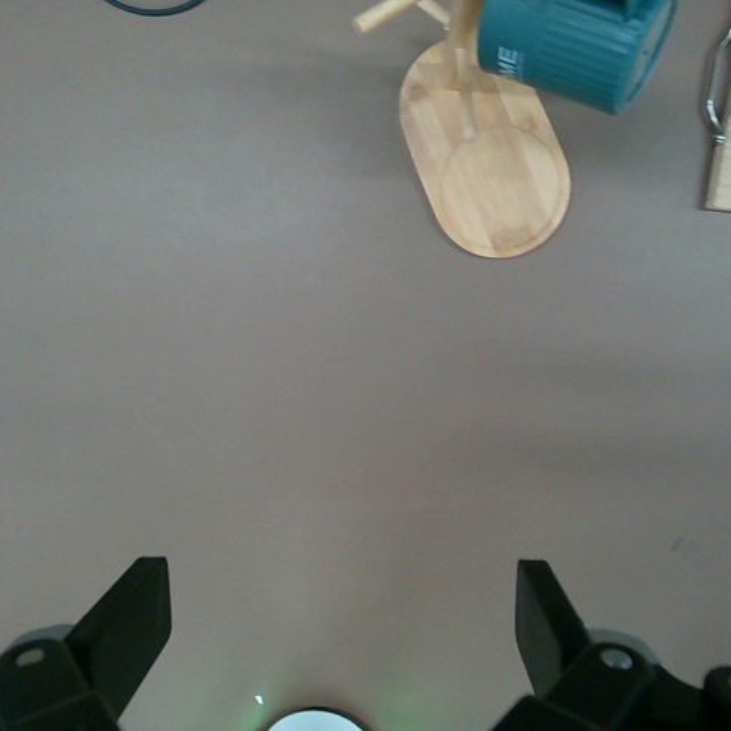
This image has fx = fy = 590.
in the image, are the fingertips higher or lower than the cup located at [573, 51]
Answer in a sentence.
The fingertips are lower in the image.
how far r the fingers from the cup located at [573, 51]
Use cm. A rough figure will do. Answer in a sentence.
The gap from the gripper tips to the cup located at [573, 51] is around 34 centimetres.
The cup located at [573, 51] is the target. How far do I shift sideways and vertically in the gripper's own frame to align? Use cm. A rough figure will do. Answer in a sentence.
Move the gripper 13 centimetres to the right and 24 centimetres up.
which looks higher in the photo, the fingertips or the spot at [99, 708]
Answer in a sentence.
The fingertips are higher in the photo.
